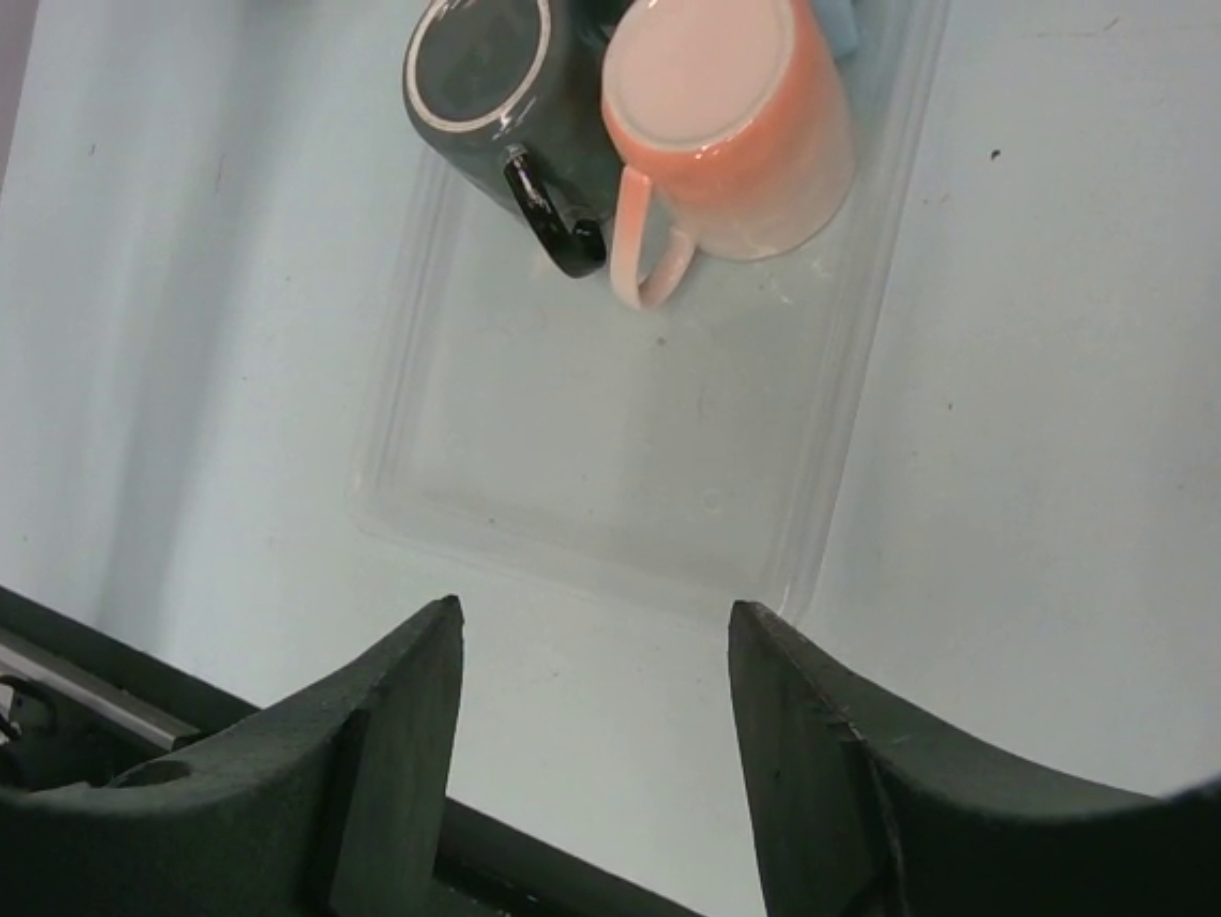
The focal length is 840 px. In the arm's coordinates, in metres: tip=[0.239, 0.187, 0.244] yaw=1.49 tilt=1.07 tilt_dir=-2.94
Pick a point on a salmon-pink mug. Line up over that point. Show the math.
Salmon-pink mug: pixel (722, 91)
Spot straight below the gripper: (848, 616)
Gap right in the image ≈ -0.016 m
Gap up in the image ≈ 0.183 m
Image right, in the arm's axes = (cos(yaw), sin(yaw)) = (cos(1.49), sin(1.49)) = (0.081, 0.997)
Image up, in the arm's axes = (-sin(yaw), cos(yaw)) = (-0.997, 0.081)
Move = gap right × image right + gap up × image up = -0.016 × (0.081, 0.997) + 0.183 × (-0.997, 0.081) = (-0.184, -0.001) m
Goal = tip + move = (0.239, 0.187) + (-0.184, -0.001) = (0.055, 0.186) m
Length of the move = √((-0.184)² + (-0.001)²) = 0.184 m
Lined up to begin with (within 0.02 m)? 0.184 ≥ 0.02, so no
